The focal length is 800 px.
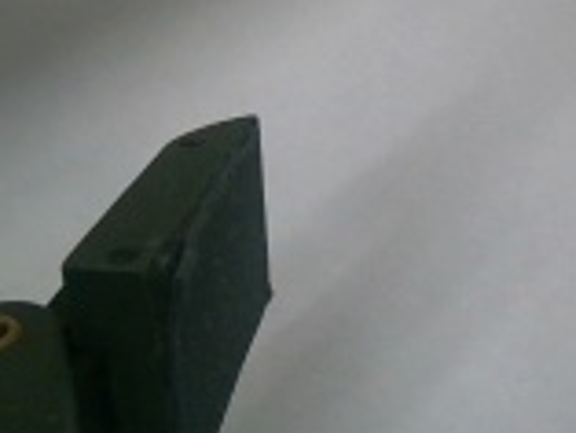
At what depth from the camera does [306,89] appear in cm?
16.7

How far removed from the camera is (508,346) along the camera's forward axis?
149mm

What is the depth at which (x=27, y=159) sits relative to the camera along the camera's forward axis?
0.155 metres

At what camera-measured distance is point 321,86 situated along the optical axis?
168 millimetres

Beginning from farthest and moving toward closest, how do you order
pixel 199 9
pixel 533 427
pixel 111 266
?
pixel 199 9 > pixel 533 427 > pixel 111 266

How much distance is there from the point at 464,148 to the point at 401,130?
14 millimetres

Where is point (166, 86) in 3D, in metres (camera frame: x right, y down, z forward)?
(-0.023, -0.026, 0.164)

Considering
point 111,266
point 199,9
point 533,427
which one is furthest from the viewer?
point 199,9

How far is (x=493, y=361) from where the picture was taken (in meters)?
0.147

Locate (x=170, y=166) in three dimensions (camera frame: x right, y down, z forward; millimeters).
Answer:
(-13, -6, 92)

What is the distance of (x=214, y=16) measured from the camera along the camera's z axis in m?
0.172

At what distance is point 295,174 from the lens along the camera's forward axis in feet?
0.522

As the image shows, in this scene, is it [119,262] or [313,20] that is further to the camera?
[313,20]

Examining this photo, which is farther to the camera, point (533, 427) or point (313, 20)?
point (313, 20)

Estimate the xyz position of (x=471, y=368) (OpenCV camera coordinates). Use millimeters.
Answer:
(34, 28, 146)

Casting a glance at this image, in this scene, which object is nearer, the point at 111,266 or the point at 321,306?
the point at 111,266

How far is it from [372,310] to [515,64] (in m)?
0.069

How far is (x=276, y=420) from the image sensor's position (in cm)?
14.0

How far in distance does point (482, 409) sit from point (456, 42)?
0.082 meters

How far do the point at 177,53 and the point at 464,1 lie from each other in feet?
0.220

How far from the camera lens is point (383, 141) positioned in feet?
0.538

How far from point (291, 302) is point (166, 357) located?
75 millimetres
